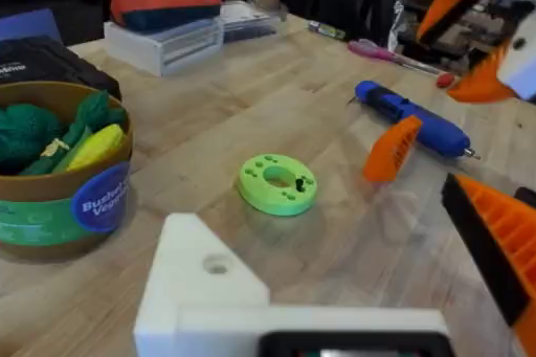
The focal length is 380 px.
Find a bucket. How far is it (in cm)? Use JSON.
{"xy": [43, 217], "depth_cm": 27.3}
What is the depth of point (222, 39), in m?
0.746
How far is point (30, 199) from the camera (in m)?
0.258
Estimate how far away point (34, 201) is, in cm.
26.0
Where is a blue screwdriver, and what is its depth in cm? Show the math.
Position in the image: (441, 136)
Opposite edges: (356, 88), (479, 157)
Apparent span = sqrt((479 - 356)^2 + (157 - 88)^2) = 141 px
Physical span ≈ 22.1 cm
Distance = focal length * physical span / apparent span = 380 * 22.1 / 141 = 59.6 cm
